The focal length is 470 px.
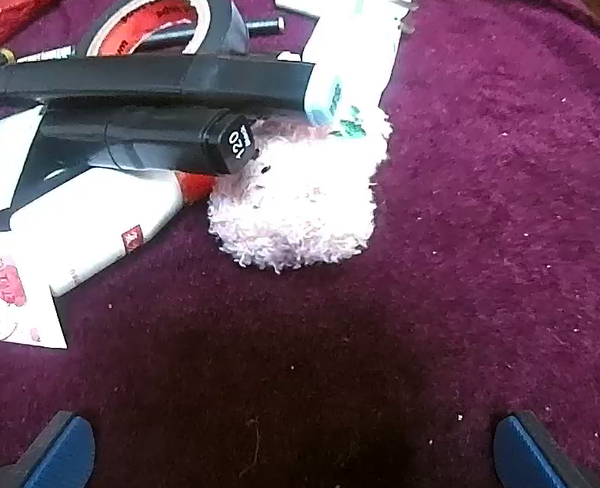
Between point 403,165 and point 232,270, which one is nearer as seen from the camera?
point 232,270

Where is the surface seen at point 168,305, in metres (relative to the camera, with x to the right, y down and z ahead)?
(-0.036, 0.016, 0.124)

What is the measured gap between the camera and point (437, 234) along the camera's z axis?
13.9 cm

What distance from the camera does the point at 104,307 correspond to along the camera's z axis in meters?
0.123

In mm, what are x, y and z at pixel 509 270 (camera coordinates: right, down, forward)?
(62, 7, 131)

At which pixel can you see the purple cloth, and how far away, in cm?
[518, 223], 14.2 cm

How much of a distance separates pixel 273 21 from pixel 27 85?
4.58 inches

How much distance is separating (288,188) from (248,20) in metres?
0.127

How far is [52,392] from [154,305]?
3.7 cm

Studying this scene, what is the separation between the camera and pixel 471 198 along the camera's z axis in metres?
0.147

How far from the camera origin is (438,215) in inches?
5.61

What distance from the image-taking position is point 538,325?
4.76 inches

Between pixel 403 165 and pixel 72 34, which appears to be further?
pixel 72 34

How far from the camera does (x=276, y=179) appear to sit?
0.118 m

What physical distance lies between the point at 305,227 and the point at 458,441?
65 millimetres

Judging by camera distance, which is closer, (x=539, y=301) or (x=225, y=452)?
(x=225, y=452)

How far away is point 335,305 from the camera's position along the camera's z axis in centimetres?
12.5

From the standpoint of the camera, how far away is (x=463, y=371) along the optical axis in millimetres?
114
